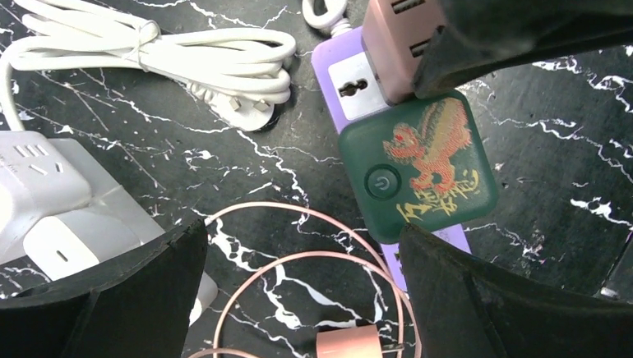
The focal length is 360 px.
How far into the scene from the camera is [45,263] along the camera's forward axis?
0.602 feet

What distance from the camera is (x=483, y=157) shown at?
0.147m

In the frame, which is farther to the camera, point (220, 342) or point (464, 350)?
point (220, 342)

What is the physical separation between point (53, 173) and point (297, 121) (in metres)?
0.147

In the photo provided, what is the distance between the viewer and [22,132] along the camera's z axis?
0.201 m

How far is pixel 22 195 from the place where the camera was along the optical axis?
17.0 centimetres

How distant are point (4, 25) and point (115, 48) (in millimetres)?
115

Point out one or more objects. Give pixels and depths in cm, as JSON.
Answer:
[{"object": "small pink charger", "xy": [352, 355], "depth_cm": 22.7}, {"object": "pink block", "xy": [397, 31], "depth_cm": 13.6}]

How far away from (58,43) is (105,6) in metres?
0.054

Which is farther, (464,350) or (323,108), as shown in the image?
(323,108)

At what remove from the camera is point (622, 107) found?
228 millimetres

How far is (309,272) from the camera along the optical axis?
0.820 feet

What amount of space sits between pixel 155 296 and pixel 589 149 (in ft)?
0.866

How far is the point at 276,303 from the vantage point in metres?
0.254

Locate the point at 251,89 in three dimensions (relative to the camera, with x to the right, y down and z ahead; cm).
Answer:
(-3.6, -5.0, 19.8)

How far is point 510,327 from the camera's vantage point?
6.9 cm

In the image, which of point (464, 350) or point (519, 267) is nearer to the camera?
point (464, 350)

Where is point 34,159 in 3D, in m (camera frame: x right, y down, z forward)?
(-0.157, -0.011, 0.192)
